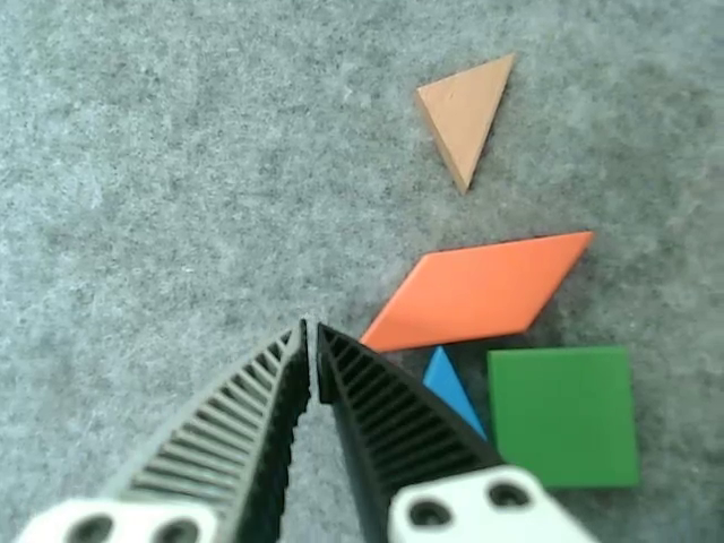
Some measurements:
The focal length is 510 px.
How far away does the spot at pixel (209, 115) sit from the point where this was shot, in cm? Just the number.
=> 16.5
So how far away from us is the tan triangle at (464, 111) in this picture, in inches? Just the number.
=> 6.2
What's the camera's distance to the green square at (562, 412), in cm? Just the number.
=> 13.4
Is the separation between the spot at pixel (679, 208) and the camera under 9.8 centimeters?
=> no
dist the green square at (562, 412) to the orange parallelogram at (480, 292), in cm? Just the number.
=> 3.8
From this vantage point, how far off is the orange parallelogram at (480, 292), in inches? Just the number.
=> 5.4
